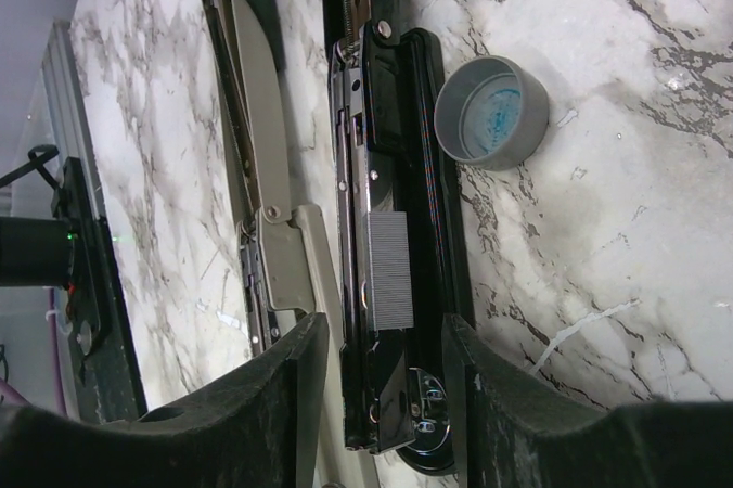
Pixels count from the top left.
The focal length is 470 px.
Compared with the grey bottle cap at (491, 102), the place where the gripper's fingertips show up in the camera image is lower.
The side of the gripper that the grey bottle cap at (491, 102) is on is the right.
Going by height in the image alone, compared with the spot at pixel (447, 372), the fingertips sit higher.
